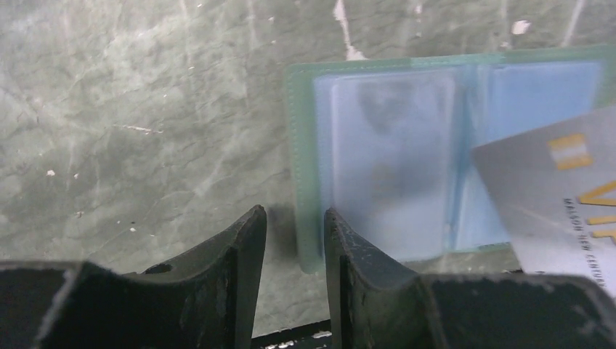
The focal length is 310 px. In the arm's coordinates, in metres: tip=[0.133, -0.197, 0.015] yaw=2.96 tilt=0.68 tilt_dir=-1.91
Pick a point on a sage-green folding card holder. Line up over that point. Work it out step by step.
Sage-green folding card holder: at (450, 103)
Where the gripper would land: (292, 205)
Error right in the image ~ 0.076 m
Error up in the image ~ 0.053 m
Image right, in the arm's axes = (cos(yaw), sin(yaw)) = (cos(2.96), sin(2.96)) = (-0.984, 0.181)
Image up, in the arm's axes = (-sin(yaw), cos(yaw)) = (-0.181, -0.984)
Move = error right * image right + error up * image up = 0.076 * (-0.984, 0.181) + 0.053 * (-0.181, -0.984) = (-0.084, -0.038) m
Goal = tip + move = (0.133, -0.197) + (-0.084, -0.038) = (0.049, -0.235) m
Length of the move = sqrt((-0.084)**2 + (-0.038)**2) = 0.092 m
Already lined up (within 0.02 m)? 0.092 >= 0.02, so no
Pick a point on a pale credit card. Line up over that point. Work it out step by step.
Pale credit card: at (546, 169)
Where the gripper would land: (292, 205)
Error right in the image ~ 0.079 m
Error up in the image ~ 0.031 m
Image right, in the arm's axes = (cos(yaw), sin(yaw)) = (cos(2.96), sin(2.96)) = (-0.984, 0.181)
Image up, in the arm's axes = (-sin(yaw), cos(yaw)) = (-0.181, -0.984)
Move = error right * image right + error up * image up = 0.079 * (-0.984, 0.181) + 0.031 * (-0.181, -0.984) = (-0.083, -0.016) m
Goal = tip + move = (0.133, -0.197) + (-0.083, -0.016) = (0.050, -0.213) m
Length of the move = sqrt((-0.083)**2 + (-0.016)**2) = 0.085 m
Already lined up (within 0.02 m)? 0.085 >= 0.02, so no
